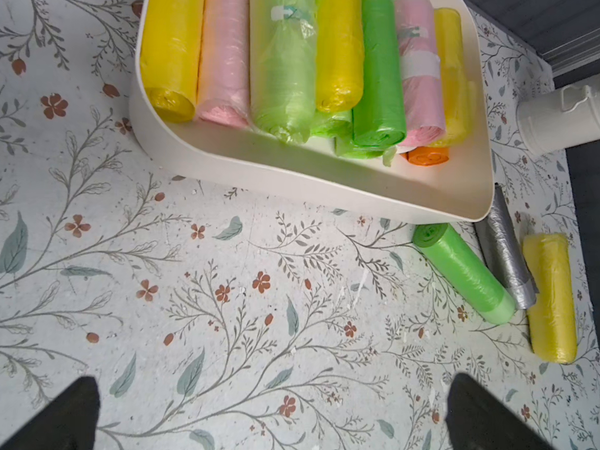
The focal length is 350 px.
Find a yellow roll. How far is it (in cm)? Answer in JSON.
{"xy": [174, 16], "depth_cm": 24.7}
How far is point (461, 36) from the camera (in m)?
0.37
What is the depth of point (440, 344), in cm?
39.2
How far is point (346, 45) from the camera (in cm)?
27.3
